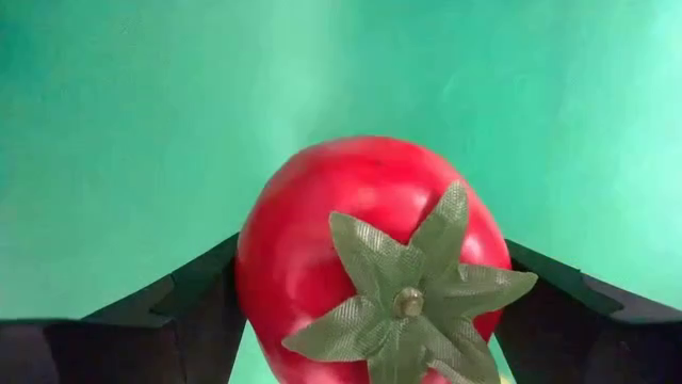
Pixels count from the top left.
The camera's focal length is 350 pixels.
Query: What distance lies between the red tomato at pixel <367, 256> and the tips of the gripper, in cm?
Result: 3.8
